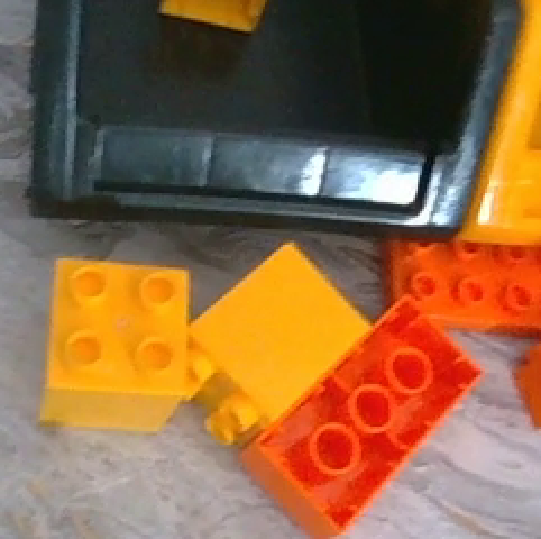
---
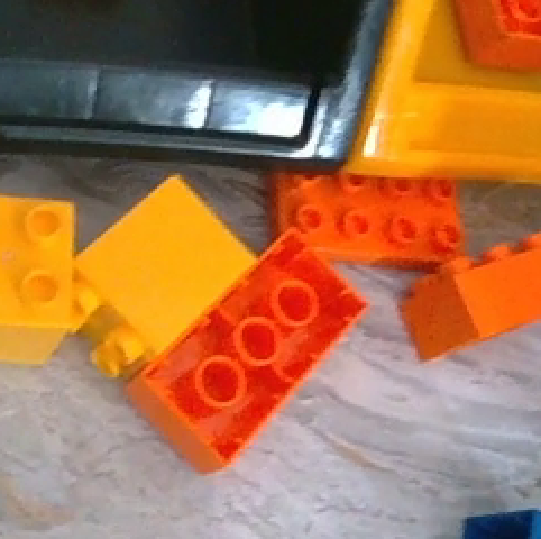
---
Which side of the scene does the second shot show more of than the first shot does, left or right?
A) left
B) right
B)
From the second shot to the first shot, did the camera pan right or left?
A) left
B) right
A)
